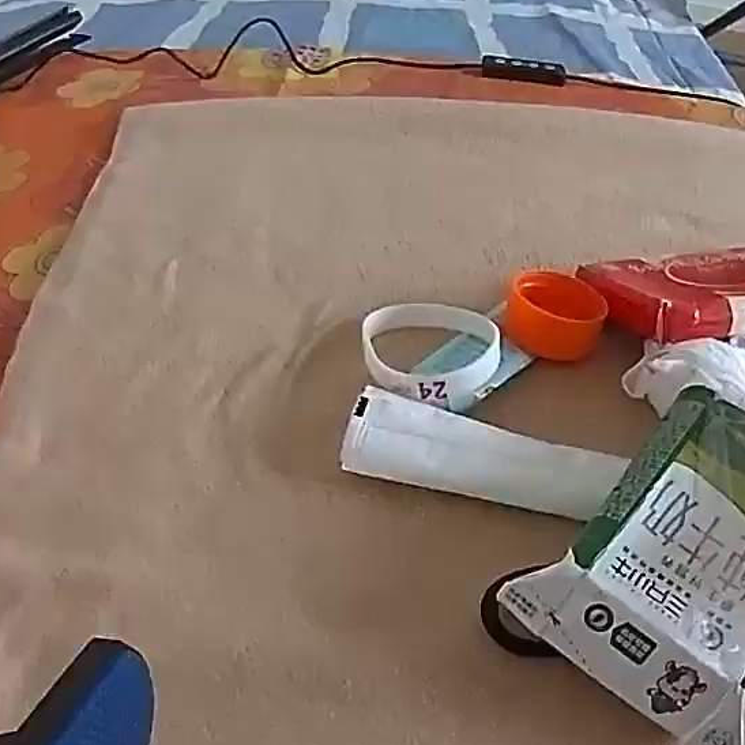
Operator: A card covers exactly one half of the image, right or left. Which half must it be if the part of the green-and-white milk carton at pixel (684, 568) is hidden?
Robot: right
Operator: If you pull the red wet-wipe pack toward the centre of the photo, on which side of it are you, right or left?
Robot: left
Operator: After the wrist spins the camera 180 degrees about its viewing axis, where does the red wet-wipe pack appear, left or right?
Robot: left
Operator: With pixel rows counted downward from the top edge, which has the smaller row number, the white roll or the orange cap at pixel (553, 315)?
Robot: the orange cap
